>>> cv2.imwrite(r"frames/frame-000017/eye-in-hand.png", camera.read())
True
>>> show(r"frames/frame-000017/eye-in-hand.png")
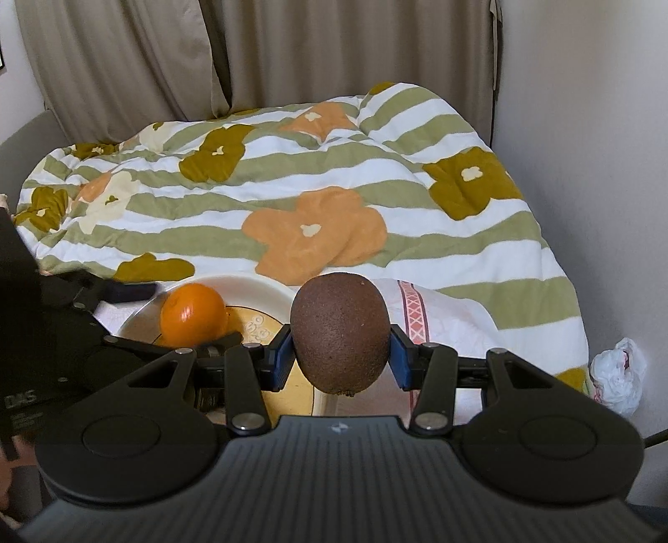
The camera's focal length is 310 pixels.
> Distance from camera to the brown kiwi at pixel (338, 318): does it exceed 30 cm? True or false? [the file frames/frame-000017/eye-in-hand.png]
False
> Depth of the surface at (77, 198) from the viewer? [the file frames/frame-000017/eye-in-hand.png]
83.6 cm
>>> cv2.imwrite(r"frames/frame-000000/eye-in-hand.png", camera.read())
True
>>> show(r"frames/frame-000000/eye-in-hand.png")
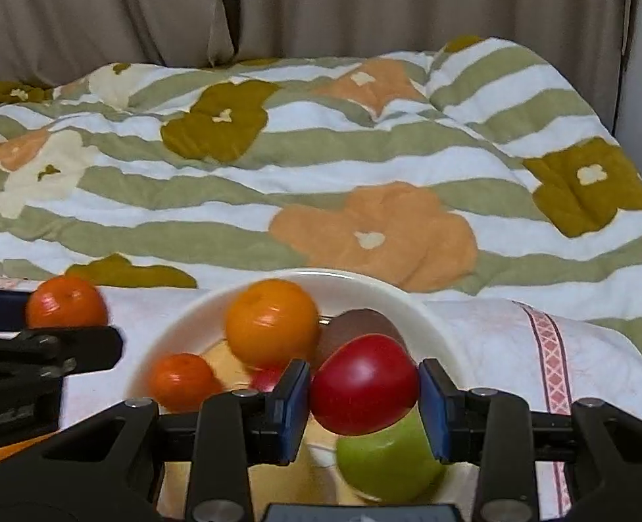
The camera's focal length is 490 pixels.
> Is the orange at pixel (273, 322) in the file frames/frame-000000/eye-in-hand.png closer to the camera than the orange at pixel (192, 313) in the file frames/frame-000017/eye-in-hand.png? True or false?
False
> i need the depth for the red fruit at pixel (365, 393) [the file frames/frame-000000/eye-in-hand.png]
13.1 cm
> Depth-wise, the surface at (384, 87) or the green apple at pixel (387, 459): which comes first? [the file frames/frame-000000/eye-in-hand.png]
The green apple at pixel (387, 459)
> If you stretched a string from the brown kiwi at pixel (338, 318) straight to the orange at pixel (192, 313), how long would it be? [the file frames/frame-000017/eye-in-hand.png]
14.0 cm
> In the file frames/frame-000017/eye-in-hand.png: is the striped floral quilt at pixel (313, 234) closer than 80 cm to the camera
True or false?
True
